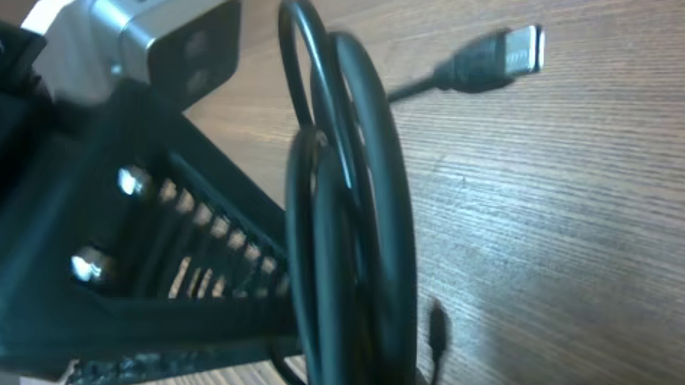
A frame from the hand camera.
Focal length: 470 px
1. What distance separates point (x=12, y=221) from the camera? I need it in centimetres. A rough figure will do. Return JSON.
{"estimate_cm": 9}
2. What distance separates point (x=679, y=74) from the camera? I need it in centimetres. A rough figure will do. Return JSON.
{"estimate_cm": 19}
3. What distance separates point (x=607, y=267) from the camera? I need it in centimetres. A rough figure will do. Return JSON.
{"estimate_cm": 17}
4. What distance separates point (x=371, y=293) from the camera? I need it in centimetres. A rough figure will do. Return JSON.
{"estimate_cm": 8}
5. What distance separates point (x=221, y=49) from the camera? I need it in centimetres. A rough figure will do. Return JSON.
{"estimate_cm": 18}
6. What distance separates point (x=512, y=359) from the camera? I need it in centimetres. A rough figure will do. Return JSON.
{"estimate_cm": 18}
